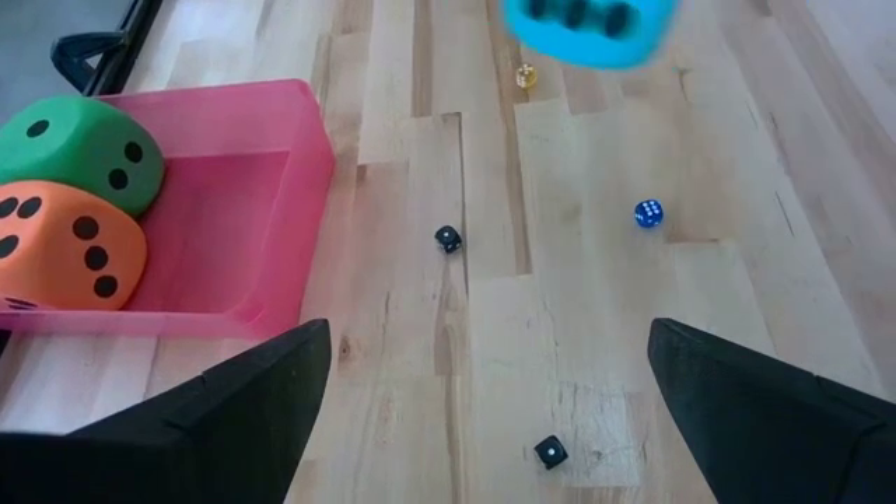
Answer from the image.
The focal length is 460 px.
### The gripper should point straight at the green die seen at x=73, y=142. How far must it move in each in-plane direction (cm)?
Move 28.4 centimetres to the left and 2.3 centimetres up to align with the green die seen at x=73, y=142.

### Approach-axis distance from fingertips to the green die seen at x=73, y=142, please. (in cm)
The green die seen at x=73, y=142 is 23.5 centimetres ahead.

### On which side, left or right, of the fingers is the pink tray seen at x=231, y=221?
Left, no doubt.

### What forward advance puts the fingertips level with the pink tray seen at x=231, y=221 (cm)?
The pink tray seen at x=231, y=221: 25.6 centimetres.

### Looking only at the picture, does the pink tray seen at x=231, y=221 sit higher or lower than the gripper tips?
The pink tray seen at x=231, y=221 is higher in the picture.

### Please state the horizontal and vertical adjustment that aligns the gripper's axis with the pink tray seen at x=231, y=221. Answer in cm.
The in-plane displacement from the gripper axis to the pink tray seen at x=231, y=221 amounts to 18.9 centimetres to the left and 4.3 centimetres down.

